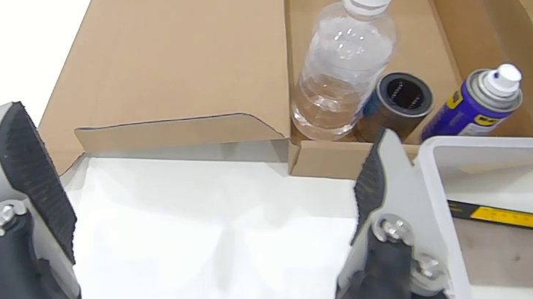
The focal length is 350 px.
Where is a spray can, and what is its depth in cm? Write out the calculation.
Pixel: (487, 97)
Opposite edges: (456, 91), (494, 128)
Apparent span = sqrt((494 - 456)**2 + (128 - 91)**2) = 53 px
Physical span ~ 4.3 cm
Distance = focal length * physical span / apparent span = 350 * 4.3 / 53 = 28.4 cm
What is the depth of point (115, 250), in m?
0.318
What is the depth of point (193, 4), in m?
0.431
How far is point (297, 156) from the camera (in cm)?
30.9
